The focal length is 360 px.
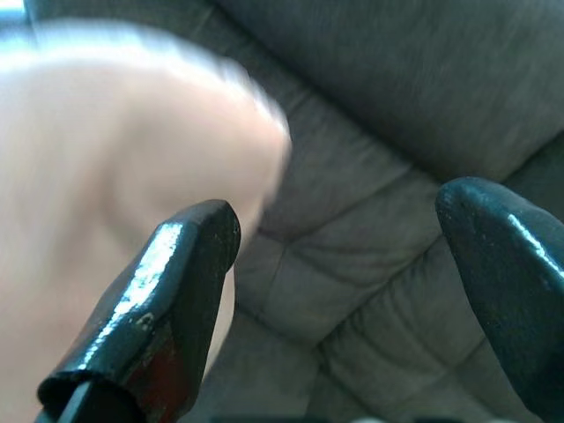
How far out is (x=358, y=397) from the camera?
535 millimetres

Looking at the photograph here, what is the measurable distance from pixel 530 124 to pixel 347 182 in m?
0.20

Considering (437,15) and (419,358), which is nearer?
(437,15)

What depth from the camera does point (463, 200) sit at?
0.09 metres

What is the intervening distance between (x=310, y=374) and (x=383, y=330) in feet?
0.43

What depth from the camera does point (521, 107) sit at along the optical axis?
362 millimetres

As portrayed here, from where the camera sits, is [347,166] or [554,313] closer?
[554,313]

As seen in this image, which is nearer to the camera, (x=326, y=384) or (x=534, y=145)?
(x=534, y=145)

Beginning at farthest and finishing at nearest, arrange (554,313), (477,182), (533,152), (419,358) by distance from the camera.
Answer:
(419,358), (533,152), (477,182), (554,313)

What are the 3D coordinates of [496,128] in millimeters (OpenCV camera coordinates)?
(231, -79, 375)

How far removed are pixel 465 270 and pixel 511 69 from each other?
1.159ft

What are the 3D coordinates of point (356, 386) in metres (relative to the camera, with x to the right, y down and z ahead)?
(0.116, 0.281, 0.534)

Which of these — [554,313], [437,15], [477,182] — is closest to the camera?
[554,313]

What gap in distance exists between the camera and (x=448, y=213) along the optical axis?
0.309ft

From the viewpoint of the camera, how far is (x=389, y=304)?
1.633 feet

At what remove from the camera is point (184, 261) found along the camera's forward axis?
63 mm

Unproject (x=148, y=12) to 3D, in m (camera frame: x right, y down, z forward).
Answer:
(-0.157, -0.225, 0.418)

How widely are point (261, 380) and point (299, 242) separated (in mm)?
193

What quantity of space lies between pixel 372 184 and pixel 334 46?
0.17 metres

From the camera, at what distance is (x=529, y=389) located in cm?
6.5

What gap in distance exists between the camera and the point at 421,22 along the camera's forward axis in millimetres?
347

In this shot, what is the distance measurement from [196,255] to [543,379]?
0.216 feet

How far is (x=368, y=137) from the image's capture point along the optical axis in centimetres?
43.0
